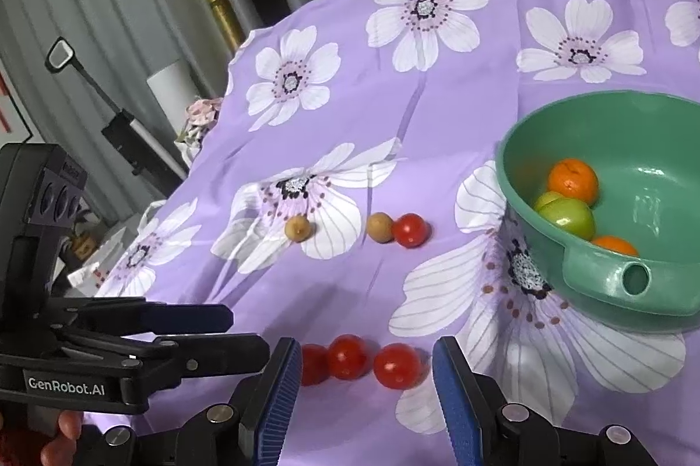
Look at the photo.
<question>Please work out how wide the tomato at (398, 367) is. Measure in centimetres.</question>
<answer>Close to 2.7 cm.</answer>
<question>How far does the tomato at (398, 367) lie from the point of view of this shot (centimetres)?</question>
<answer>19.3 cm or so.</answer>
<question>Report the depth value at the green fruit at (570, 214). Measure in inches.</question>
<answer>7.5 in, roughly.</answer>
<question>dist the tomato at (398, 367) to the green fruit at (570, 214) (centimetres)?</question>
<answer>Looks like 13.5 cm.</answer>
